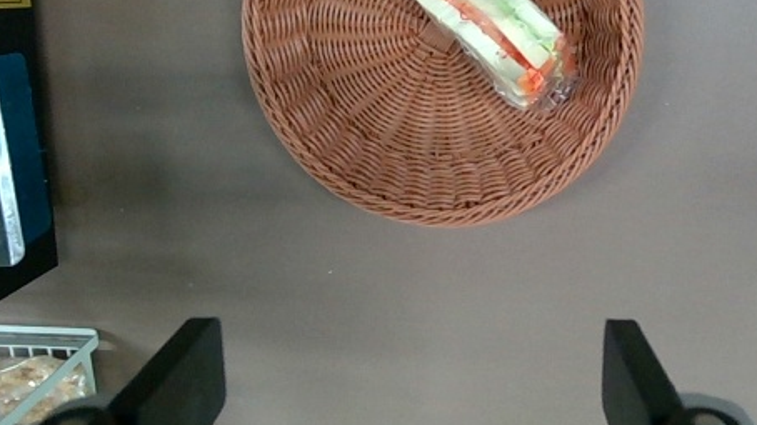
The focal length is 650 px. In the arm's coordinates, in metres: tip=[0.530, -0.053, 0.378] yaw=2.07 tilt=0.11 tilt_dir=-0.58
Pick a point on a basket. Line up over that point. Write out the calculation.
Basket: pixel (347, 82)
Going straight down, the gripper lands at: (492, 89)
Gap right in the picture ≈ -0.118 m
Gap up in the picture ≈ 0.005 m
Picture right, in the arm's axes = (cos(yaw), sin(yaw)) = (cos(2.07), sin(2.07)) = (-0.479, 0.878)
Picture up, in the arm's axes = (-sin(yaw), cos(yaw)) = (-0.878, -0.479)
Move = gap right · picture right + gap up · picture up = -0.118 · (-0.479, 0.878) + 0.005 · (-0.878, -0.479) = (0.052, -0.106) m
Goal = tip + move = (0.530, -0.053) + (0.052, -0.106) = (0.582, -0.159) m
Distance to move = √(0.052² + (-0.106)²) = 0.118 m
Lined up to begin with (within 0.02 m)? 0.118 ≥ 0.02, so no
